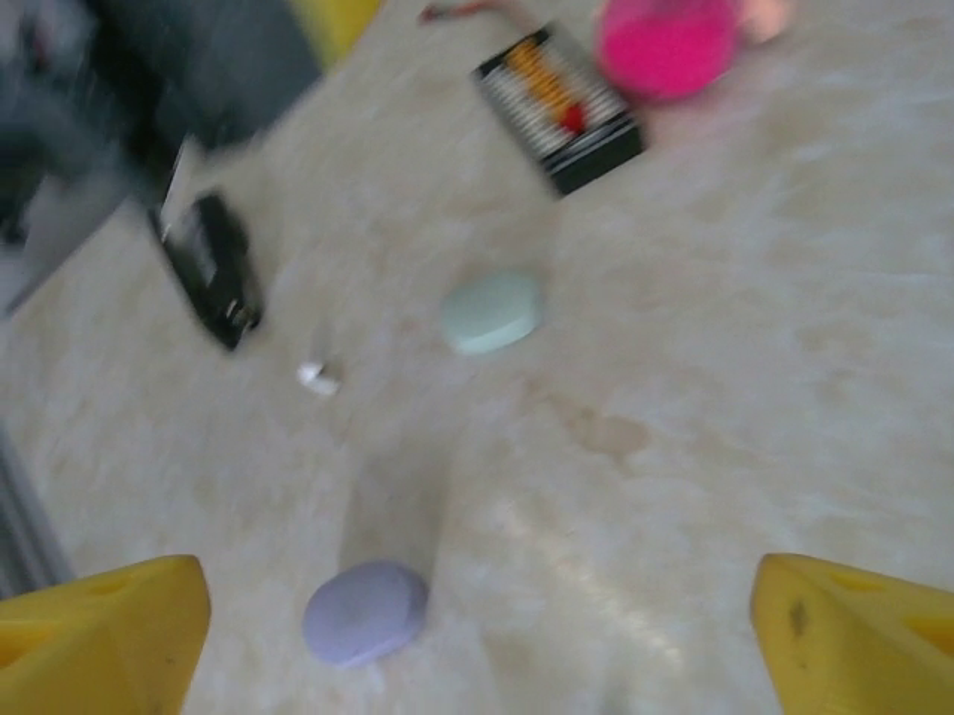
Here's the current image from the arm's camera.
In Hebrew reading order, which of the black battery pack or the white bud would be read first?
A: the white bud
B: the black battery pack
B: the black battery pack

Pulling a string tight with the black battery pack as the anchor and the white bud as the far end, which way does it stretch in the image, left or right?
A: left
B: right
A: left

